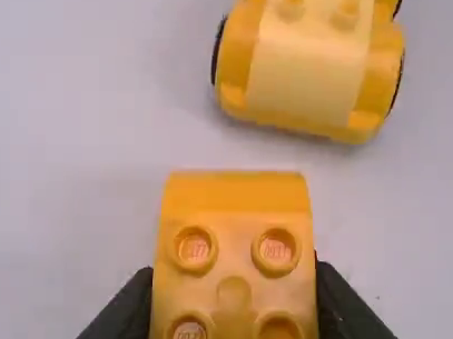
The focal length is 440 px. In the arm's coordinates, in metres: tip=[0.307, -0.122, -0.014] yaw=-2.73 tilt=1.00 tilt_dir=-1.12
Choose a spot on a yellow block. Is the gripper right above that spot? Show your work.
Yellow block: pixel (235, 288)
Spot straight below the gripper: (235, 288)
Gap right in the picture ≈ 0.001 m
Gap up in the picture ≈ -0.003 m
Picture right, in the arm's axes = (cos(yaw), sin(yaw)) = (cos(-2.73), sin(-2.73)) = (-0.916, -0.400)
Picture up, in the arm's axes = (-sin(yaw), cos(yaw)) = (0.400, -0.916)
Move = gap right × picture right + gap up × picture up = 0.001 × (-0.916, -0.400) + (-0.003) × (0.400, -0.916) = (-0.002, 0.002) m
Target = tip + move = (0.307, -0.122) + (-0.002, 0.002) = (0.305, -0.120) m
Distance to move = √((-0.002)² + 0.002²) = 0.003 m
Lined up (within 0.02 m)? 0.003 < 0.02, so yes
